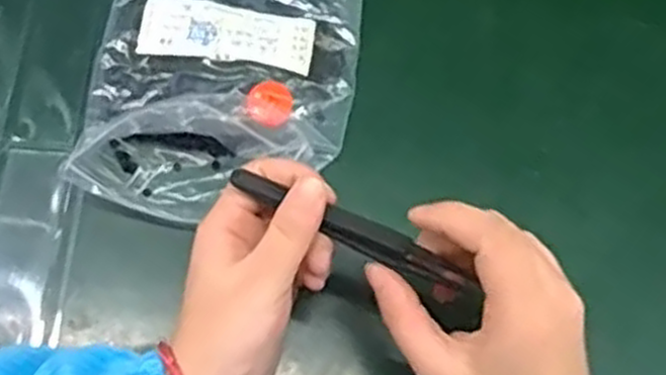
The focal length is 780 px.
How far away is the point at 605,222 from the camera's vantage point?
0.433 m

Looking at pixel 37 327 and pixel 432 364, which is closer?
pixel 432 364

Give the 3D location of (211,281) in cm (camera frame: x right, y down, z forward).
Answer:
(-5.2, 4.0, 33.0)

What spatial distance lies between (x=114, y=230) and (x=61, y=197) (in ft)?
0.111

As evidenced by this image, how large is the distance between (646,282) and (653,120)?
90mm

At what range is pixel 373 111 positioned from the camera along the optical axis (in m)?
0.436

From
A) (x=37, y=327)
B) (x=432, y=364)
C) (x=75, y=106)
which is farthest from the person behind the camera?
(x=75, y=106)

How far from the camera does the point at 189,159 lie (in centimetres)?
41.9

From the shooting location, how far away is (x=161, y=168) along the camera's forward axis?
0.415m

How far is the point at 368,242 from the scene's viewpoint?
33.8 cm

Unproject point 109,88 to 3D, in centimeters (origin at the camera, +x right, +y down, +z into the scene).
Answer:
(-12.5, -5.6, 42.4)

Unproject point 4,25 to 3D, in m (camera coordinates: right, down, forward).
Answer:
(-0.196, -0.097, 0.440)

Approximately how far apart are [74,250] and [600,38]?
1.029ft

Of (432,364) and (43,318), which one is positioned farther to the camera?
(43,318)

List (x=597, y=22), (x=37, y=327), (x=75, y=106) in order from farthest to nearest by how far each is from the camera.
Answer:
(x=597, y=22), (x=75, y=106), (x=37, y=327)

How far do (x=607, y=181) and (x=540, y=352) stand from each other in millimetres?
155

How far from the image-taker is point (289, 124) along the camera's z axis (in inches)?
16.68

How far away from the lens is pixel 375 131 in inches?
17.00

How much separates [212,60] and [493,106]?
158mm

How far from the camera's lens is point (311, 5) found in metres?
0.451

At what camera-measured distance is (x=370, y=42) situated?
1.478 ft

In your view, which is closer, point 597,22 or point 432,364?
point 432,364

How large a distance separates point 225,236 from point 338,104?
0.128 metres
